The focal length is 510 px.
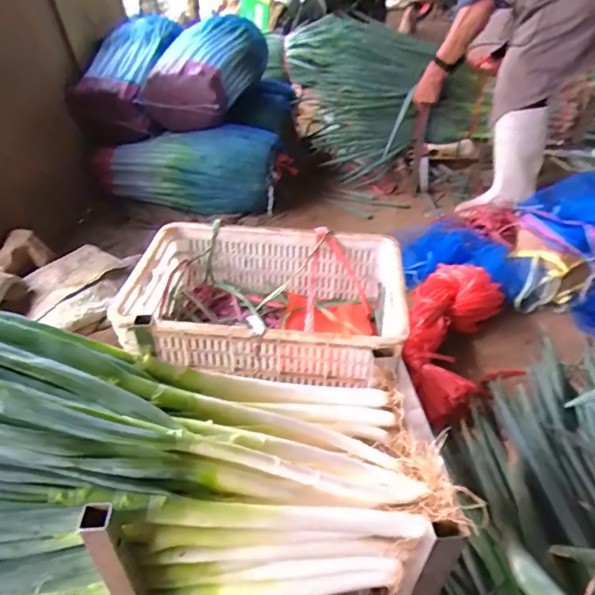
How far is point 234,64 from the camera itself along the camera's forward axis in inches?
62.48

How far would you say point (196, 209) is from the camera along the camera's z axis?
1.697 metres

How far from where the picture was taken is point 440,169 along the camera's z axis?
80.37 inches

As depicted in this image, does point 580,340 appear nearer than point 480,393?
No

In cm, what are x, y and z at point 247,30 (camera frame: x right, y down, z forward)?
(-16.2, -86.8, 164.5)

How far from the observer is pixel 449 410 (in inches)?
39.96

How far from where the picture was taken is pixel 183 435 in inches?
21.92

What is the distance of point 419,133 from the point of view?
168.7cm

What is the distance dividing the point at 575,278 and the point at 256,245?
0.803 m

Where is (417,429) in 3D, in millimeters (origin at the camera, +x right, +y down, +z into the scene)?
(165, 182, 700)

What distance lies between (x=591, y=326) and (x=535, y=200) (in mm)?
366

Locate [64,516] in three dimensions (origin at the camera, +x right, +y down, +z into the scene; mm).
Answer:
(-218, 204, 472)

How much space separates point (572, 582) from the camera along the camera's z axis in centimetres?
67.7

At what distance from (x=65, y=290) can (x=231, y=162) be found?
0.644 meters

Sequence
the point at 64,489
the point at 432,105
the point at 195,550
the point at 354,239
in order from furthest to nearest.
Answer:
the point at 432,105
the point at 354,239
the point at 195,550
the point at 64,489

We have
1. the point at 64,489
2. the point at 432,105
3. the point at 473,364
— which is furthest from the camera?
the point at 432,105

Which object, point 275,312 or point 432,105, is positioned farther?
point 432,105

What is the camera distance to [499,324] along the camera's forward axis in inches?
51.64

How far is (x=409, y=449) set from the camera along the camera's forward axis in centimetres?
69.6

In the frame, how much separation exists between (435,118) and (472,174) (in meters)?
0.403

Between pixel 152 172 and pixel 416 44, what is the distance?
0.961m

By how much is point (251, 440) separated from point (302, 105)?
6.184 feet

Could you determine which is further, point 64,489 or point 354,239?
point 354,239
